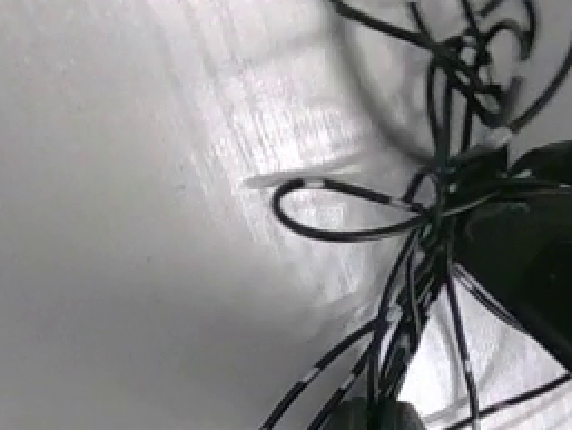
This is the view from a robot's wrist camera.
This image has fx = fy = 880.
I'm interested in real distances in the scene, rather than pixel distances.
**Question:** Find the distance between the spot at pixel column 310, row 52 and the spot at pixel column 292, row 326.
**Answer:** 4.2cm

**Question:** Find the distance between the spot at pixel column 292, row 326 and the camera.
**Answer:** 13.5cm

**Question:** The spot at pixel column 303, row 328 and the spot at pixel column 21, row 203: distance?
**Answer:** 4.6cm

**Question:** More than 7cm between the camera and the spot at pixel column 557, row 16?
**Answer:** yes

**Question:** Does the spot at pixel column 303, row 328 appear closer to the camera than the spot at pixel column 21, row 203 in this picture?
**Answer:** no

